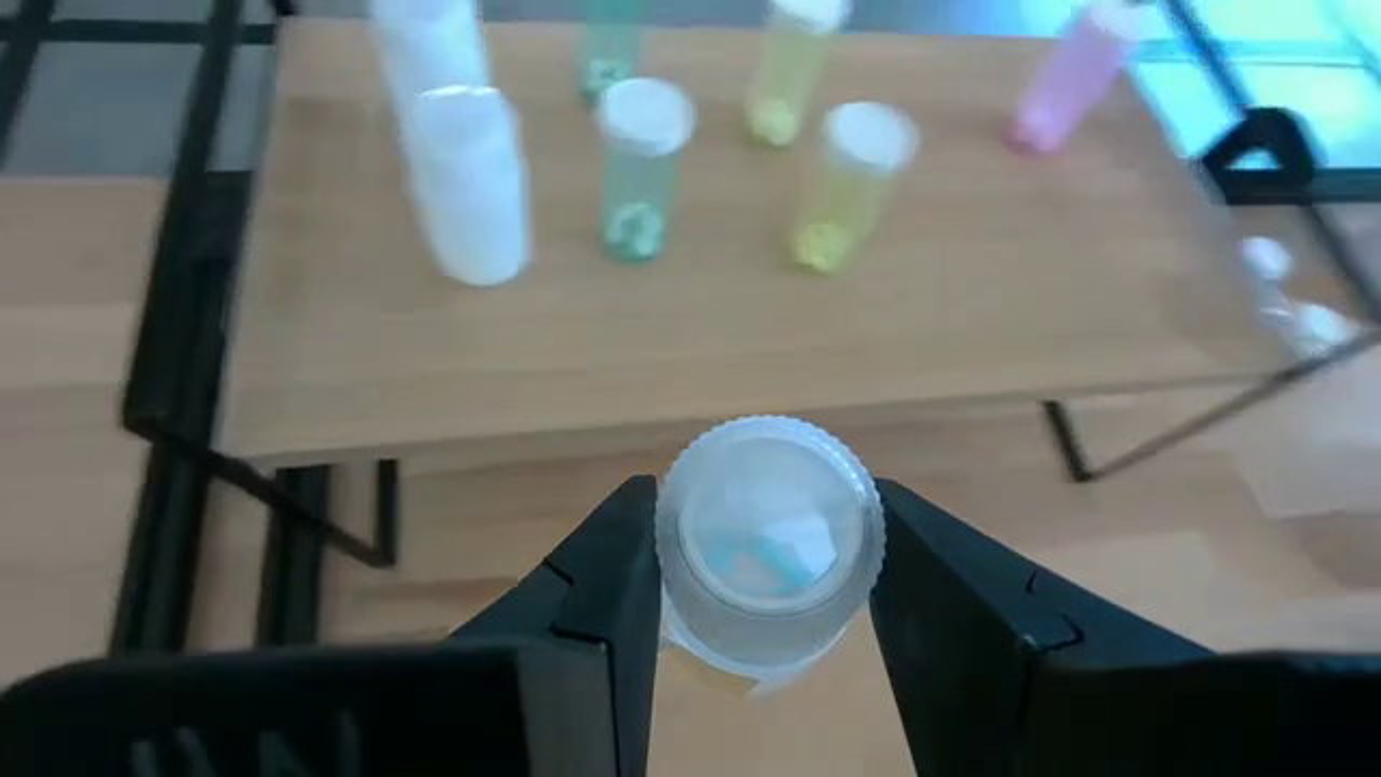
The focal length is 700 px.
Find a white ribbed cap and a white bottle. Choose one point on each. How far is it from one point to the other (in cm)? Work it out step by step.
White ribbed cap: pixel (644, 115), depth ≈ 20.9 cm
White bottle: pixel (462, 150), depth ≈ 19.4 cm
Difference across the image ≈ 5.2 cm
Depth difference = 20.9 − 19.4 = 1.5 cm
Total distance = √(difference across the image² + depth difference²) = √(5.2² + 1.5²) = 5.4 cm
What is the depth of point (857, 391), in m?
0.249
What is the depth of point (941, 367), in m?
0.258
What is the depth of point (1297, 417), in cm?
46.0
